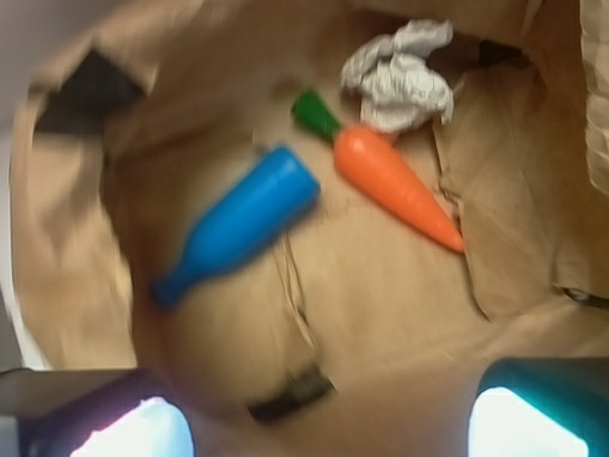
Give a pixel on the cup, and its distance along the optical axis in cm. Not visible
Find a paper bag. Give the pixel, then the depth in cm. (574, 203), 22.2 cm
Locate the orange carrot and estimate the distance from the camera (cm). (395, 184), 22.0 cm
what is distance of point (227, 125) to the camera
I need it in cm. 23.6
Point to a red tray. Not in view
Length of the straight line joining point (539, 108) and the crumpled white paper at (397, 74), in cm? 9.8
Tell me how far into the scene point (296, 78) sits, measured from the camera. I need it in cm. 23.0
